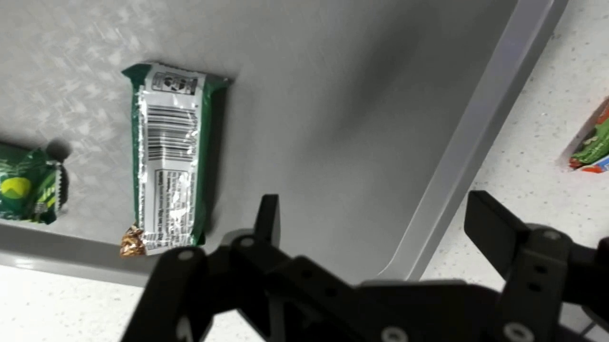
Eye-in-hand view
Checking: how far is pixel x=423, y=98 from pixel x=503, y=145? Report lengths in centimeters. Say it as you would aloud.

Eight centimetres

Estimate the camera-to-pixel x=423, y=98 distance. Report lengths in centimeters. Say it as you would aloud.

Twenty-three centimetres

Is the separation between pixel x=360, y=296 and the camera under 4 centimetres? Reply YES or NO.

NO

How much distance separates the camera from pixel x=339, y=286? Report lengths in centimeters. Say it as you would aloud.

Eight centimetres

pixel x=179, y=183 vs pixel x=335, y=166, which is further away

Pixel x=335, y=166

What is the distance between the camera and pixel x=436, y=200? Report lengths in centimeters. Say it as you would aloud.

Twenty-six centimetres

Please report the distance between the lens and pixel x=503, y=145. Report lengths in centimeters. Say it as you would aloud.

Twenty-five centimetres

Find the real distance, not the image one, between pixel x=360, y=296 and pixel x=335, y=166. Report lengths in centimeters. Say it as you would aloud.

Seventeen centimetres

